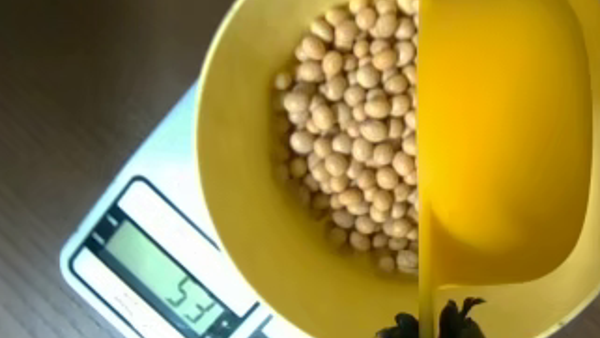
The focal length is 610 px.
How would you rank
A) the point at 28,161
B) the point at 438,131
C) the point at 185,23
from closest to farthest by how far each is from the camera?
the point at 438,131 → the point at 185,23 → the point at 28,161

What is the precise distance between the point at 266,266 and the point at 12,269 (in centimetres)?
16.0

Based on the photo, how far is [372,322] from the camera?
0.174 metres

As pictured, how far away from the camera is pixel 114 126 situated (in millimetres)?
264

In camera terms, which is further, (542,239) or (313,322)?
(313,322)

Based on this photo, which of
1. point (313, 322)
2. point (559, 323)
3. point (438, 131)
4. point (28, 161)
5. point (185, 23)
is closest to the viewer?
point (438, 131)

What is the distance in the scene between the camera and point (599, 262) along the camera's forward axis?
0.477ft

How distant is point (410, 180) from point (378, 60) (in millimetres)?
37

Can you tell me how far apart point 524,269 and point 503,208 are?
1.2 cm

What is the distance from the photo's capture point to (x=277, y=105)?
18.7 centimetres

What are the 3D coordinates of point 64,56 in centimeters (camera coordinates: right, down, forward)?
(-9.3, -4.6, 26.6)

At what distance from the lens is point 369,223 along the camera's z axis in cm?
18.7

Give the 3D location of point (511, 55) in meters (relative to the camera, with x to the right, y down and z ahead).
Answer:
(0.036, -0.019, 0.098)

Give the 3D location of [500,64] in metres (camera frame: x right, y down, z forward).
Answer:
(0.034, -0.018, 0.097)

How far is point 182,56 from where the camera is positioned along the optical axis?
253 millimetres

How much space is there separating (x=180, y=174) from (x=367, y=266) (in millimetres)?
84

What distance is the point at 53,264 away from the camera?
0.281m

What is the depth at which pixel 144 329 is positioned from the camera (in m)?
0.257

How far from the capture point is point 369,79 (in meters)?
0.179

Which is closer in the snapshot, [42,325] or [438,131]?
[438,131]

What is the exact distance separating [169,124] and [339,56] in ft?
0.266

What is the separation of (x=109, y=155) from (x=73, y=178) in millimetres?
19

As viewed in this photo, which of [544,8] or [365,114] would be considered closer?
[544,8]
